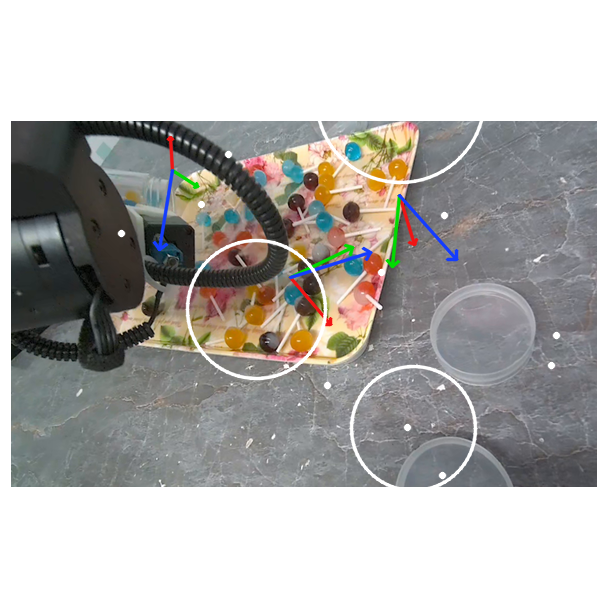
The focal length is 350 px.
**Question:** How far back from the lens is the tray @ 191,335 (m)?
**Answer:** About 0.322 m.

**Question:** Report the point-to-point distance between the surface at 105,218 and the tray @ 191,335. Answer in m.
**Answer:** About 0.163 m.

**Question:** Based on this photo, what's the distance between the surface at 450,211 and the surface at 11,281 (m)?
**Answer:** About 0.250 m.

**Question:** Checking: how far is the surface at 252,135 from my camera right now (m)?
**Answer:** About 0.479 m.

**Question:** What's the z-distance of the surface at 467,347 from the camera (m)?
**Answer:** About 0.190 m.

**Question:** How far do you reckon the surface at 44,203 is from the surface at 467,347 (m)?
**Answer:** About 0.202 m.

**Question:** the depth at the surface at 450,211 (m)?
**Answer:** About 0.252 m.

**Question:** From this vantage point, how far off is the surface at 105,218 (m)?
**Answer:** About 0.171 m.

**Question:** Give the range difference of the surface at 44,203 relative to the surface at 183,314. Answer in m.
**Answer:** About -0.193 m.

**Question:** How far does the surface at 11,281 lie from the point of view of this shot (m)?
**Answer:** About 0.159 m.

